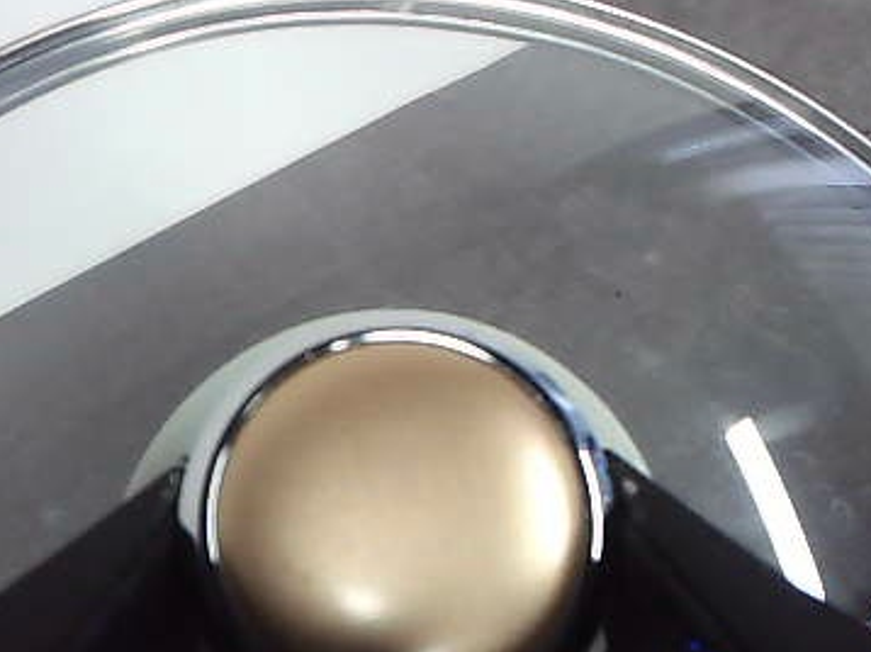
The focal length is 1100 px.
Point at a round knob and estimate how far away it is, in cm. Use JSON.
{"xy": [405, 514], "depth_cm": 10.0}
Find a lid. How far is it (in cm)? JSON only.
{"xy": [35, 290], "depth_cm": 85.1}
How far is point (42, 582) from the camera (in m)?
0.096
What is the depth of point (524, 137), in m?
0.842
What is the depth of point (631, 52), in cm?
18.8
